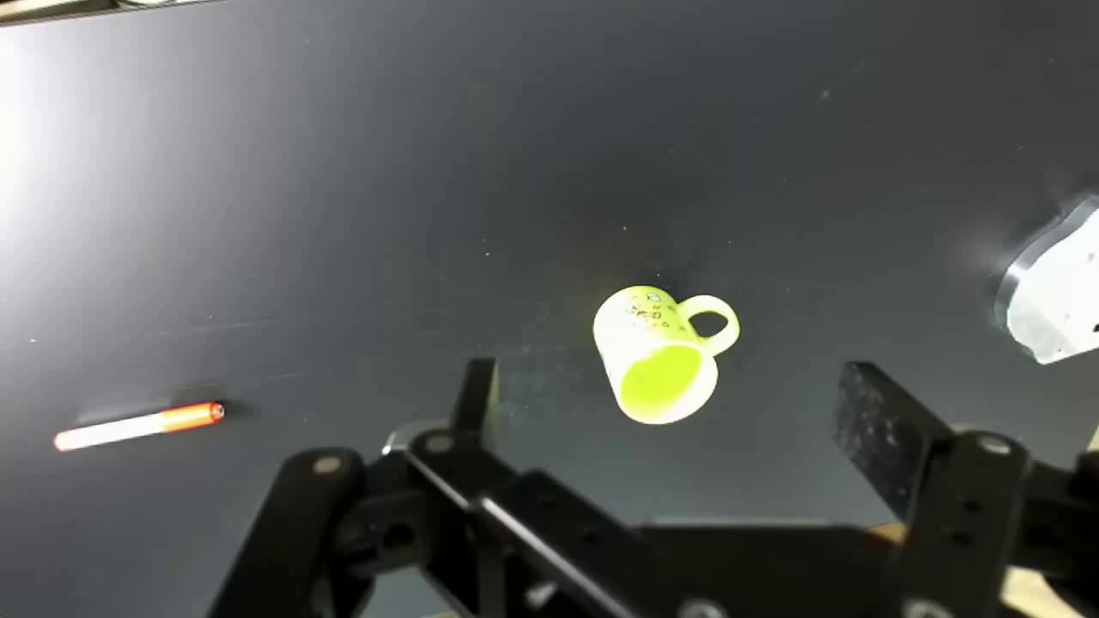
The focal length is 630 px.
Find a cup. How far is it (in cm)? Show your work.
Pixel: (640, 331)
Edge pixels: (651, 424), (671, 296)
Size in the image = √((671 - 651)² + (424 - 296)²) = 130 px
Physical size ≈ 11.5 cm
Distance from the camera = focal length × physical size / size in the image = 630 × 11.5 / 130 = 55.7 cm
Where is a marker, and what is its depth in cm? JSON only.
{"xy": [137, 427], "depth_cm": 55.7}
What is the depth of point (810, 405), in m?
0.703
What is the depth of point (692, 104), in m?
0.502
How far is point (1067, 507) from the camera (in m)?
0.110
